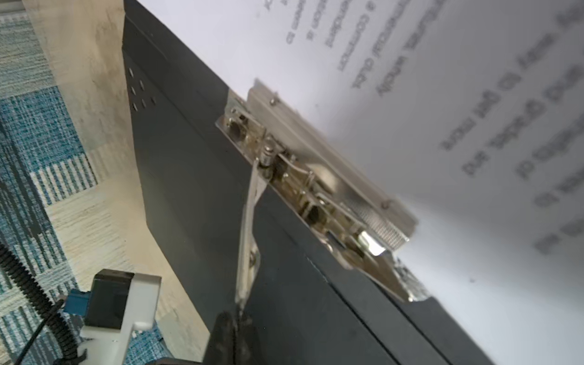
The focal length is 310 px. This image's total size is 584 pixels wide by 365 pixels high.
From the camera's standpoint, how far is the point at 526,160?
77 mm

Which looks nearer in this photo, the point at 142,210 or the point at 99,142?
the point at 142,210

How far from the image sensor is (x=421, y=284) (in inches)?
4.33

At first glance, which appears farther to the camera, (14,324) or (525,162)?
(14,324)

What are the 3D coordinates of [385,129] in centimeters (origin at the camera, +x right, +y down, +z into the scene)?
(2.6, -1.4, 9.5)

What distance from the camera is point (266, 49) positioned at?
0.11 meters

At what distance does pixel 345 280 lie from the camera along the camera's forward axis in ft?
0.45

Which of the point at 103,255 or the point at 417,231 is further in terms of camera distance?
the point at 103,255

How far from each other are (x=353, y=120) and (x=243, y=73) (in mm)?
53

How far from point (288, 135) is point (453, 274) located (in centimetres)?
6.5

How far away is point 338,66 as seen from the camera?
9.6cm

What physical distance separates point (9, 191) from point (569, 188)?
0.73 m

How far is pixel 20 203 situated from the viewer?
521 millimetres

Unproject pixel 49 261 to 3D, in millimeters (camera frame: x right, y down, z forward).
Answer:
(-480, 150, 555)

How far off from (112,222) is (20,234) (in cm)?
17.0

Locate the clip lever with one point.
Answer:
(247, 228)

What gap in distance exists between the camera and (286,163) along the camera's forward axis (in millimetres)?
125

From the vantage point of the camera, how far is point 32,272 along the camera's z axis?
537 millimetres
